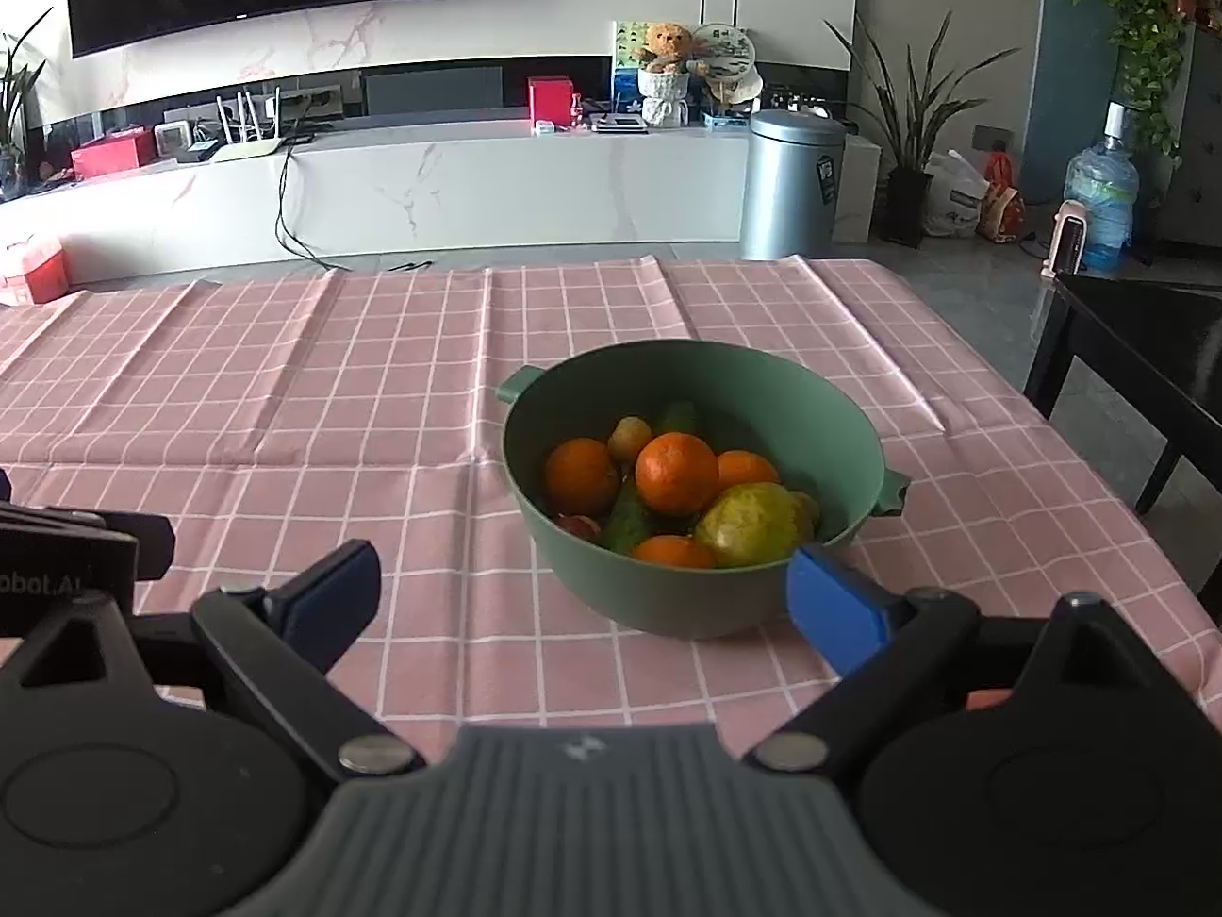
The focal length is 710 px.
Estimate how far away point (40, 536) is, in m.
0.098
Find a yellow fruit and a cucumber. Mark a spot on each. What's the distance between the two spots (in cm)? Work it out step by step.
Yellow fruit: at (751, 523), depth: about 32.7 cm
Cucumber: at (631, 523), depth: about 35.8 cm
Offset across the image: about 5.6 cm
Depth offset = 35.8 - 32.7 = 3.1 cm
Total distance = sqrt(offset across the image^2 + depth offset^2) = sqrt(5.6^2 + 3.1^2) = 6.4 cm
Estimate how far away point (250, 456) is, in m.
0.453
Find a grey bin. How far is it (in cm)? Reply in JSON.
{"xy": [793, 148], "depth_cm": 157.6}
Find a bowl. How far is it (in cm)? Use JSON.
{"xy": [767, 404], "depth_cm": 42.6}
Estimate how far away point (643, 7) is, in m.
1.812
